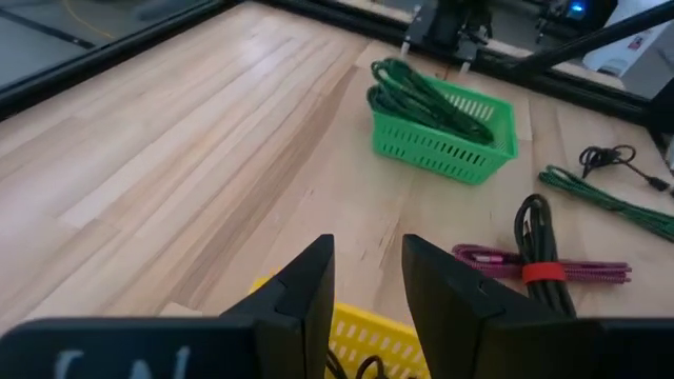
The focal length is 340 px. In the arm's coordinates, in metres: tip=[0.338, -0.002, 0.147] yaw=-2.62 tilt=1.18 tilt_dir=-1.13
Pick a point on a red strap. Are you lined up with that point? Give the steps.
Red strap: at (543, 270)
Where the gripper would land if lowered vertically: below the picture
Error right in the picture ≈ 0.174 m
Error up in the picture ≈ 0.088 m
Picture right, in the arm's axes = (cos(yaw), sin(yaw)) = (cos(-2.62), sin(-2.62)) = (-0.867, -0.498)
Picture up, in the arm's axes = (-sin(yaw), cos(yaw)) = (0.498, -0.867)
Move = error right × picture right + error up × picture up = 0.174 × (-0.867, -0.498) + 0.088 × (0.498, -0.867) = (-0.107, -0.163) m
New position = tip + move = (0.338, -0.002) + (-0.107, -0.163) = (0.231, -0.165) m
Distance to move = √((-0.107)² + (-0.163)²) = 0.195 m
Lined up (within 0.02 m)? 0.195 ≥ 0.02, so no
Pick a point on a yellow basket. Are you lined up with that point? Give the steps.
Yellow basket: at (365, 336)
Where the gripper would land if lowered vertically: below the picture
Error right in the picture ≈ 0.025 m
Error up in the picture ≈ 0.021 m
Picture right, in the arm's axes = (cos(yaw), sin(yaw)) = (cos(-2.62), sin(-2.62)) = (-0.867, -0.498)
Picture up, in the arm's axes = (-sin(yaw), cos(yaw)) = (0.498, -0.867)
Move = error right × picture right + error up × picture up = 0.025 × (-0.867, -0.498) + 0.021 × (0.498, -0.867) = (-0.011, -0.031) m
New position = tip + move = (0.338, -0.002) + (-0.011, -0.031) = (0.327, -0.033) m
Distance to move = √((-0.011)² + (-0.031)²) = 0.033 m
Lined up (within 0.02 m)? 0.033 ≥ 0.02, so no
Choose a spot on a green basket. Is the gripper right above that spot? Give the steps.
Green basket: at (467, 161)
Where the gripper would land if lowered vertically: below the picture
Error right in the picture ≈ 0.142 m
Error up in the picture ≈ 0.213 m
Picture right, in the arm's axes = (cos(yaw), sin(yaw)) = (cos(-2.62), sin(-2.62)) = (-0.867, -0.498)
Picture up, in the arm's axes = (-sin(yaw), cos(yaw)) = (0.498, -0.867)
Move = error right × picture right + error up × picture up = 0.142 × (-0.867, -0.498) + 0.213 × (0.498, -0.867) = (-0.017, -0.255) m
New position = tip + move = (0.338, -0.002) + (-0.017, -0.255) = (0.321, -0.257) m
Distance to move = √((-0.017)² + (-0.255)²) = 0.256 m
Lined up (within 0.02 m)? 0.256 ≥ 0.02, so no
